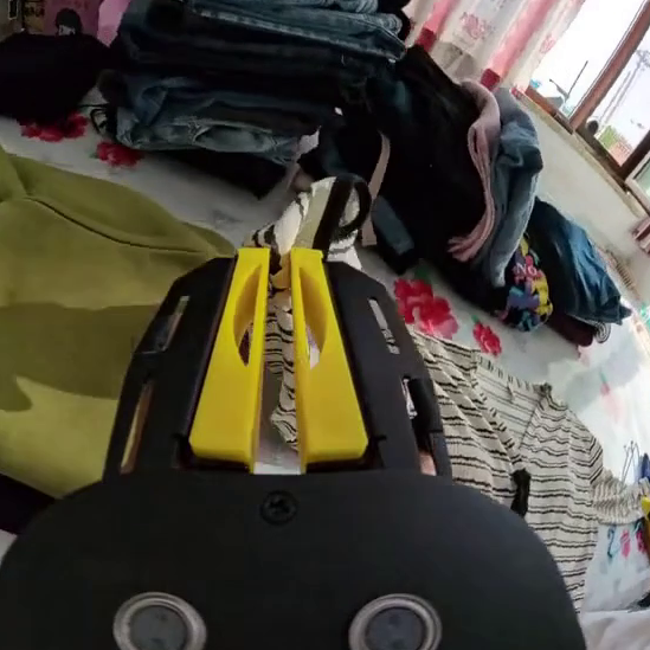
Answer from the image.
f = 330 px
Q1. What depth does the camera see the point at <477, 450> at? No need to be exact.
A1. approx. 470 mm

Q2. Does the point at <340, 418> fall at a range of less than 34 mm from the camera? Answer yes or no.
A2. no

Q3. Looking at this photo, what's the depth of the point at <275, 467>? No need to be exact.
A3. approx. 362 mm

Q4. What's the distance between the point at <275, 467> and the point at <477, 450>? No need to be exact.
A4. approx. 303 mm

